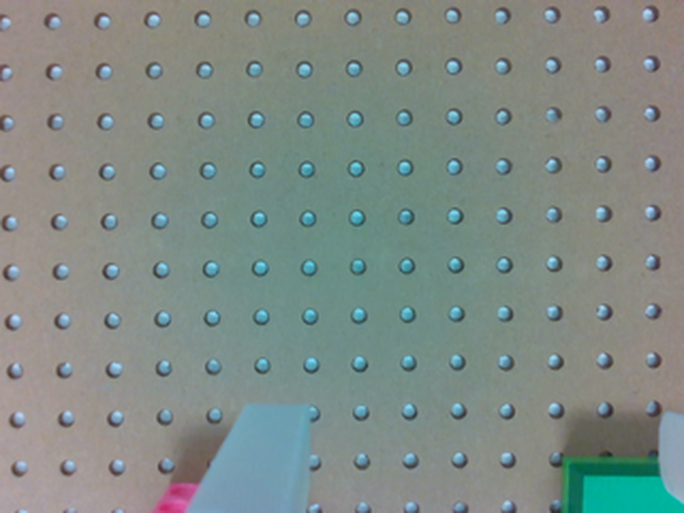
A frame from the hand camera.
What's the range from the camera to pixel (x=351, y=467)?
(A) 34.3 cm
(B) 17.3 cm
(C) 68.0 cm
(A) 34.3 cm
Estimate the distance from the camera to pixel (x=270, y=349).
(A) 54.2 cm
(B) 34.1 cm
(B) 34.1 cm
Depth to pixel (x=640, y=208), please.
(A) 33.9 cm
(B) 20.8 cm
(A) 33.9 cm
What's the depth to pixel (x=343, y=428)?
(A) 84.9 cm
(B) 53.9 cm
(C) 34.2 cm
(D) 133.8 cm
(C) 34.2 cm
What distance is pixel (x=270, y=332) from the camera at?
(A) 34.0 cm
(B) 128.2 cm
(C) 17.5 cm
(D) 66.1 cm
(A) 34.0 cm
Tell me the distance from the camera to pixel (x=120, y=249).
(A) 33.9 cm
(B) 18.0 cm
(A) 33.9 cm
What's the spatial distance between pixel (x=343, y=428) and pixel (x=351, y=467)?
2.1 cm
How far does the camera sit from pixel (x=140, y=349)?
(A) 19.6 cm
(B) 34.0 cm
(B) 34.0 cm
